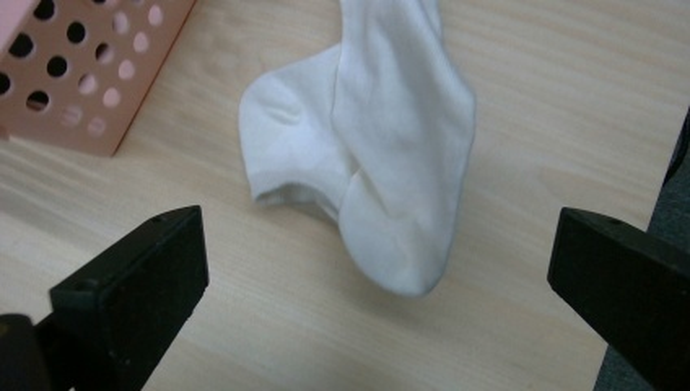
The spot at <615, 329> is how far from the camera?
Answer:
7.2 centimetres.
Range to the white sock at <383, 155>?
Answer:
17.9 centimetres.
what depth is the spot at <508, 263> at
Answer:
17.1 centimetres.
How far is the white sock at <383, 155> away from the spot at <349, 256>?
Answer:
5.3 centimetres.
